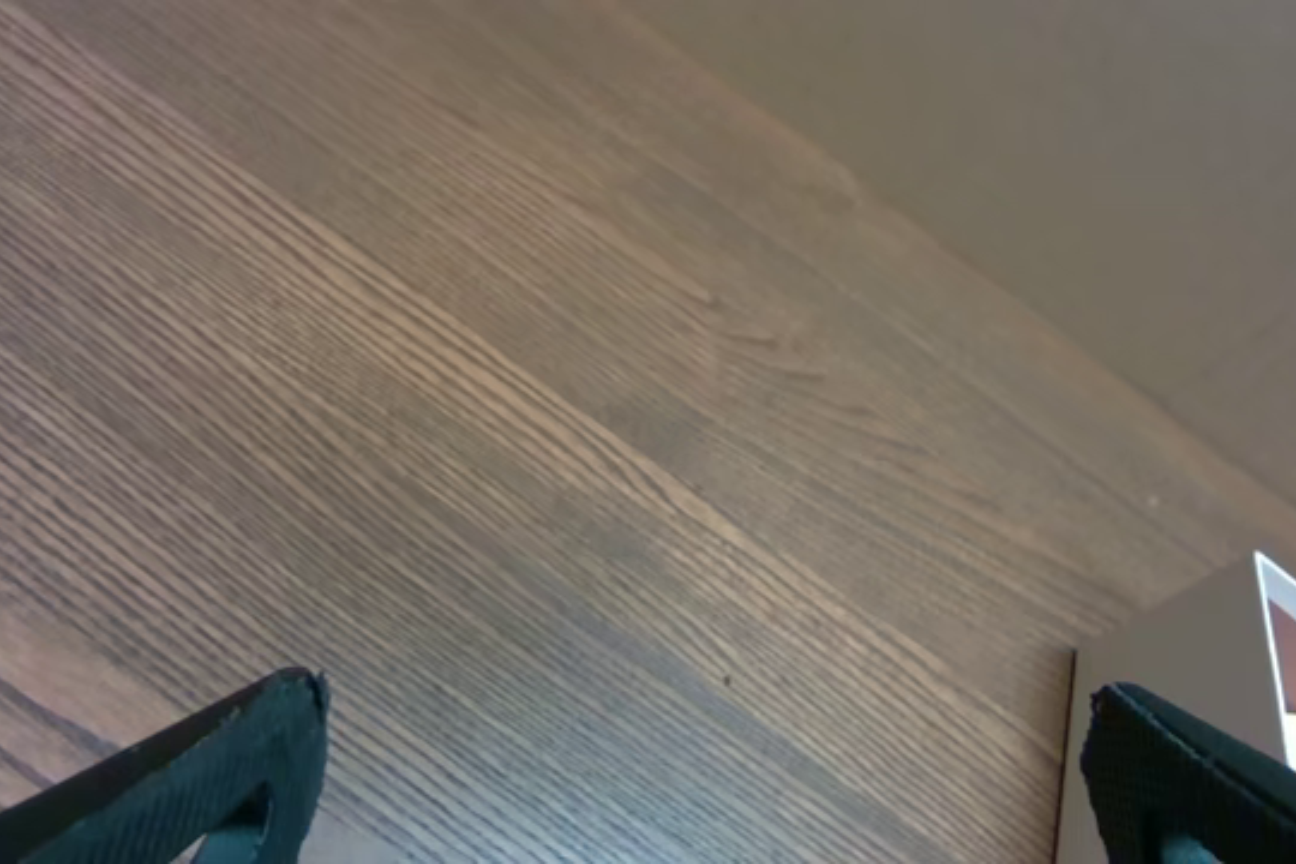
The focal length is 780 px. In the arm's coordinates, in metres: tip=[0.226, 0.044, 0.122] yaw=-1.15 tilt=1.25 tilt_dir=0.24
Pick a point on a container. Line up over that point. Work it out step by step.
Container: pixel (1177, 649)
Going straight down, the gripper lands: below the image
Gap right in the image ≈ 0.249 m
Gap up in the image ≈ 0.104 m
Image right, in the arm's axes = (cos(yaw), sin(yaw)) = (cos(-1.15), sin(-1.15)) = (0.408, -0.913)
Image up, in the arm's axes = (-sin(yaw), cos(yaw)) = (0.913, 0.408)
Move = gap right × image right + gap up × image up = 0.249 × (0.408, -0.913) + 0.104 × (0.913, 0.408) = (0.197, -0.185) m
New position = tip + move = (0.226, 0.044) + (0.197, -0.185) = (0.423, -0.141) m
Distance to move = √(0.197² + (-0.185)²) = 0.270 m
Lined up before moving (within 0.02 m)? 0.270 ≥ 0.02, so no
